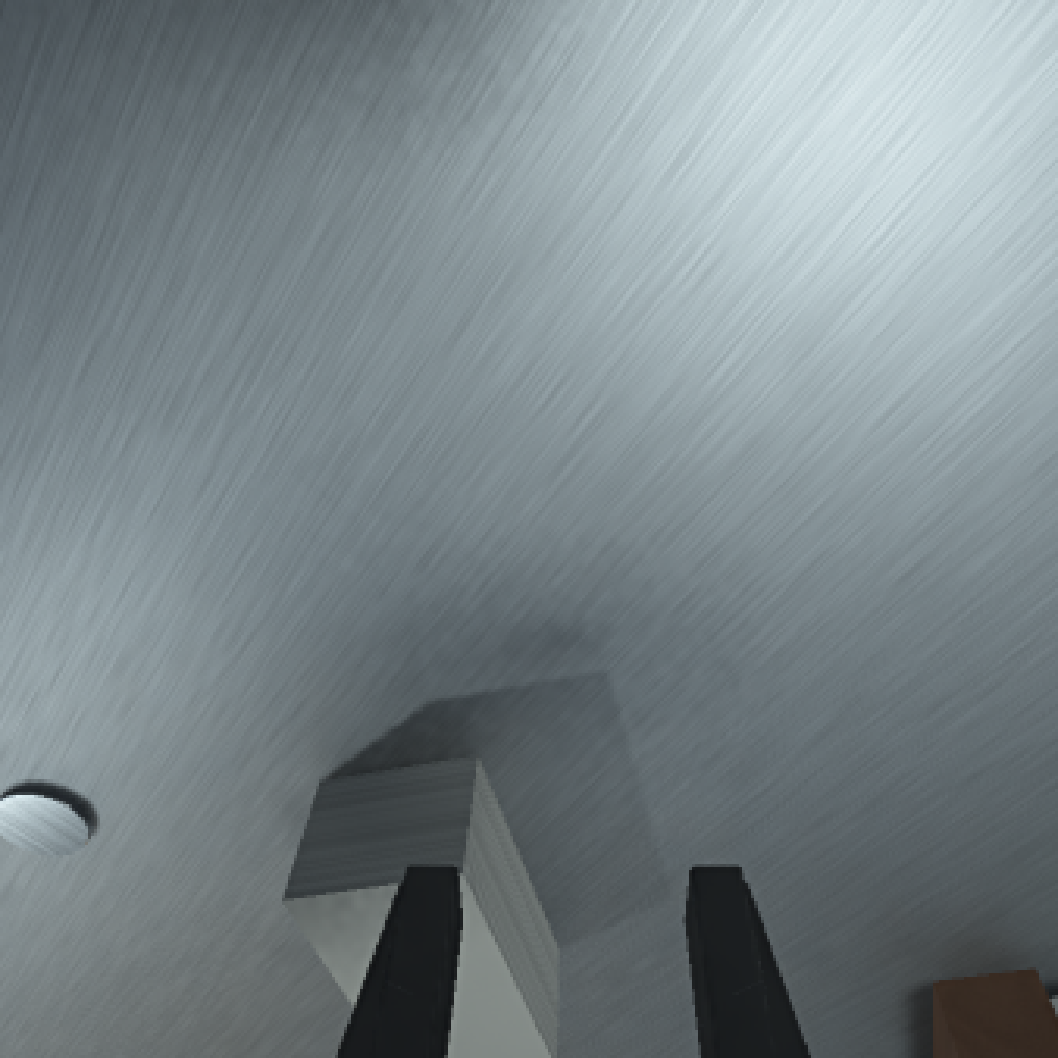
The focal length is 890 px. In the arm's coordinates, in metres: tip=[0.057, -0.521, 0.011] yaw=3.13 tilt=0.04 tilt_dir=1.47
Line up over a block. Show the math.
Block: pixel (496, 893)
Going straight down, the gripper lands at: (575, 624)
Offset right in the image ~ -0.013 m
Offset up in the image ~ -0.047 m
Image right, in the arm's axes = (cos(yaw), sin(yaw)) = (cos(3.13), sin(3.13)) = (-1.000, 0.012)
Image up, in the arm's axes = (-sin(yaw), cos(yaw)) = (-0.012, -1.000)
Move = offset right * image right + offset up * image up = -0.013 * (-1.000, 0.012) + (-0.047) * (-0.012, -1.000) = (0.014, 0.047) m
Target = tip + move = (0.057, -0.521) + (0.014, 0.047) = (0.071, -0.474) m
Distance to move = sqrt(0.014**2 + 0.047**2) = 0.049 m
Lined up already (within 0.02 m)? 0.049 >= 0.02, so no
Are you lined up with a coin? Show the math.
Coin: pixel (42, 821)
Going straight down, the gripper lands at: (575, 624)
Offset right in the image ~ -0.103 m
Offset up in the image ~ -0.047 m
Image right, in the arm's axes = (cos(yaw), sin(yaw)) = (cos(3.13), sin(3.13)) = (-1.000, 0.012)
Image up, in the arm's axes = (-sin(yaw), cos(yaw)) = (-0.012, -1.000)
Move = offset right * image right + offset up * image up = -0.103 * (-1.000, 0.012) + (-0.047) * (-0.012, -1.000) = (0.104, 0.046) m
Target = tip + move = (0.057, -0.521) + (0.104, 0.046) = (0.161, -0.475) m
Distance to move = sqrt(0.104**2 + 0.046**2) = 0.114 m
Lined up (within 0.02 m)? 0.114 >= 0.02, so no
